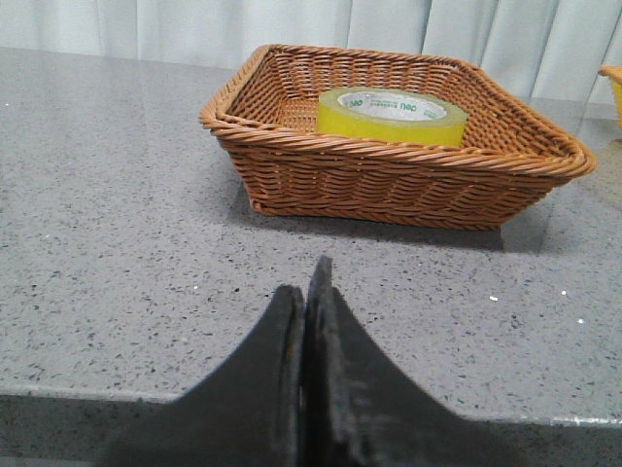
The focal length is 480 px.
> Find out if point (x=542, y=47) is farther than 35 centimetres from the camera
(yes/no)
Yes.
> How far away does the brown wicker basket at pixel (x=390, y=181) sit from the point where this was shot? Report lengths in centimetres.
28.5 centimetres.
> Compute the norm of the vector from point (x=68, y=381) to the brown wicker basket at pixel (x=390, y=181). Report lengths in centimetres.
19.1 centimetres.
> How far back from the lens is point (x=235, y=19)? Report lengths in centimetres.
71.3 centimetres.
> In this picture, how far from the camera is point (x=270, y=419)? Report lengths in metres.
0.062 metres.
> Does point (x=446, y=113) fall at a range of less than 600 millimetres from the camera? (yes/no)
Yes.
